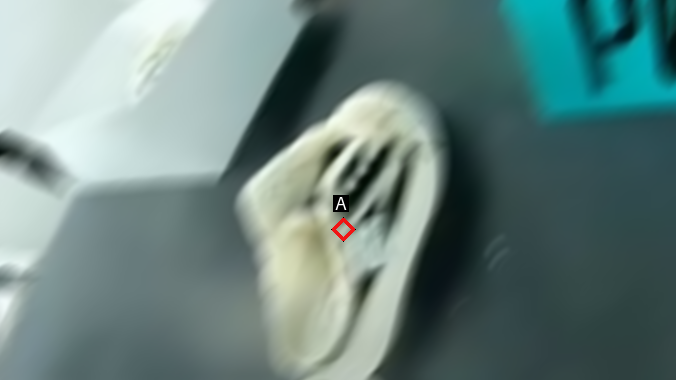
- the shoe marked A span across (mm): 139
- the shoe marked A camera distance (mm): 338
